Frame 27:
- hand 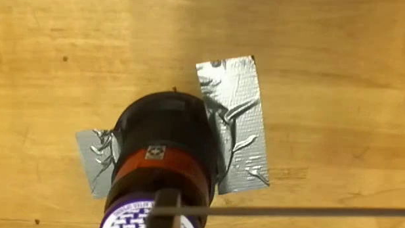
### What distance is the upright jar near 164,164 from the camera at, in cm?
32.9

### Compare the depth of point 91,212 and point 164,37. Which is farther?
point 91,212

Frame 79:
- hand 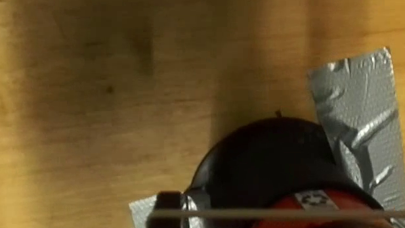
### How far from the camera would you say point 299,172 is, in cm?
22.6

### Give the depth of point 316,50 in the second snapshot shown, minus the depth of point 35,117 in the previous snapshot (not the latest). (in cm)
-16.2

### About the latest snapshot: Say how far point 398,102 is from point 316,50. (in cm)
6.1

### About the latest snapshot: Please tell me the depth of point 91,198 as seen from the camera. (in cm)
26.6

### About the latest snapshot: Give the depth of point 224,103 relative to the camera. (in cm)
26.3

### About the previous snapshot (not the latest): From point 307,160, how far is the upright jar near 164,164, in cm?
15.6

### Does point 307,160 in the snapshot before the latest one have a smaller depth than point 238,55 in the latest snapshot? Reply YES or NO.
NO

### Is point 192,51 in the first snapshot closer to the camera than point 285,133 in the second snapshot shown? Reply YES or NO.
NO

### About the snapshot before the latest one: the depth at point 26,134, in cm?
43.1

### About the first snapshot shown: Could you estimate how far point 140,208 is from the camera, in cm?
29.9

